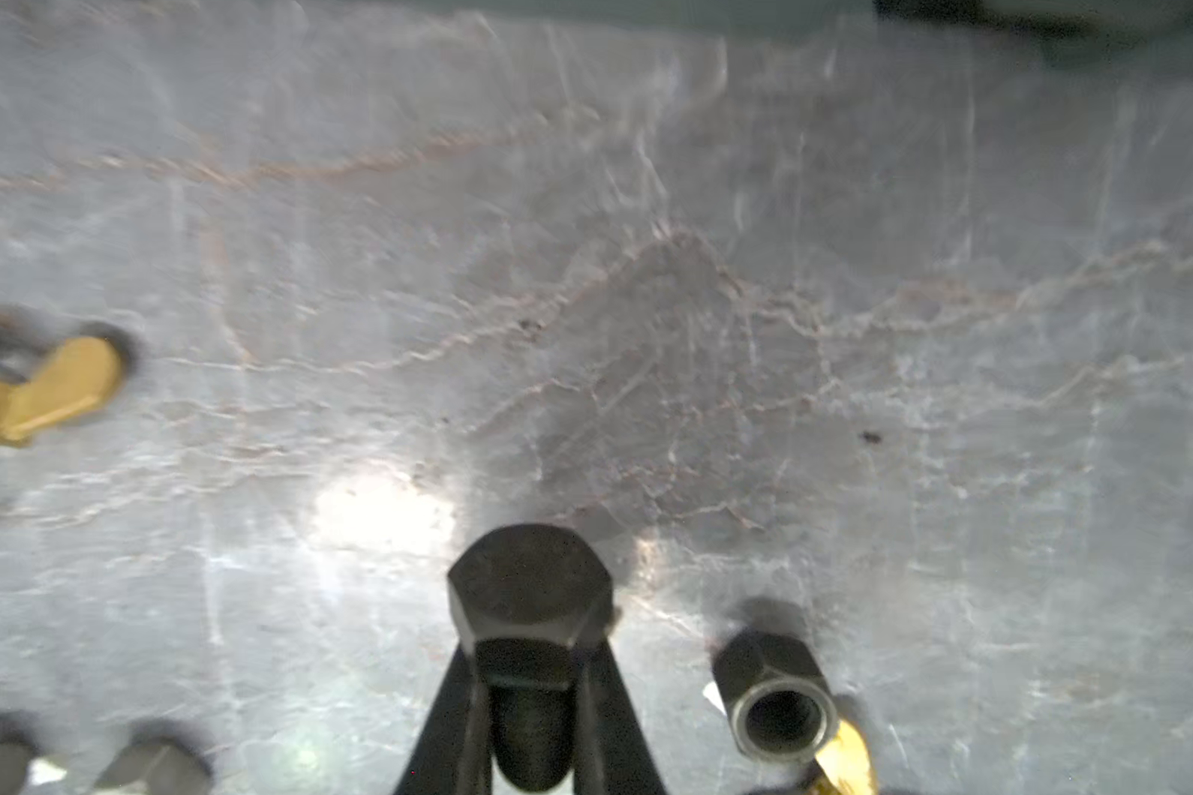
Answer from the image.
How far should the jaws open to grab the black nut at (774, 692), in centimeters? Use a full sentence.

The width of the black nut at (774, 692) is 2.0 cm.

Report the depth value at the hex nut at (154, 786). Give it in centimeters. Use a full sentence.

The camera sees the hex nut at (154, 786) at a depth of 12.2 cm.

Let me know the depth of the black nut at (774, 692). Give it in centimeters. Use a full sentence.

The camera is separated from the black nut at (774, 692) by 10.8 cm.

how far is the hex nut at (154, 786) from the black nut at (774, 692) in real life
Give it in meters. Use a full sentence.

Between the black nut at (774, 692) and the hex nut at (154, 786), the distance is 0.145 m.

